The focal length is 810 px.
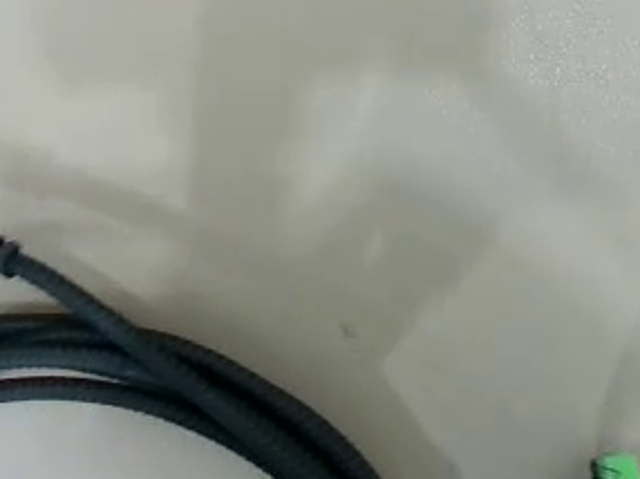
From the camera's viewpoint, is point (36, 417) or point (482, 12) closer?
point (482, 12)

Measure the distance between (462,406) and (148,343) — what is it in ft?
0.195

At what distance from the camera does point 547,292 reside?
0.463 feet

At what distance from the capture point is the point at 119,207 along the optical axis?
145 millimetres

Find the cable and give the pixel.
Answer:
[79, 381]

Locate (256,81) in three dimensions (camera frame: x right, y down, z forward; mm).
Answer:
(-11, -27, 137)

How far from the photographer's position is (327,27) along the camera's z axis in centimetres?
13.4

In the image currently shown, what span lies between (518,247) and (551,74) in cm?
3.1

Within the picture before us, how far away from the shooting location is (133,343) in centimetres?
14.1

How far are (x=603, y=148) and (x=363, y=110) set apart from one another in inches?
1.66

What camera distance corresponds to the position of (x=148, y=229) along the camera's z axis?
5.73 inches

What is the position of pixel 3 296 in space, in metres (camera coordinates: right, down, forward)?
(-0.063, 0.010, 0.152)

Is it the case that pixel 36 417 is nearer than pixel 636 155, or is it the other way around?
pixel 636 155

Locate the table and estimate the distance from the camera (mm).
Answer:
[638,48], 129 mm

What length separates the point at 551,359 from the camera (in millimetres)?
144

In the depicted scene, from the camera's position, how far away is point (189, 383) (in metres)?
0.141

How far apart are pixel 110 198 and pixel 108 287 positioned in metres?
0.017

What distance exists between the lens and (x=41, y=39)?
0.139 meters

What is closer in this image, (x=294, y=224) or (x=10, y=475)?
(x=294, y=224)
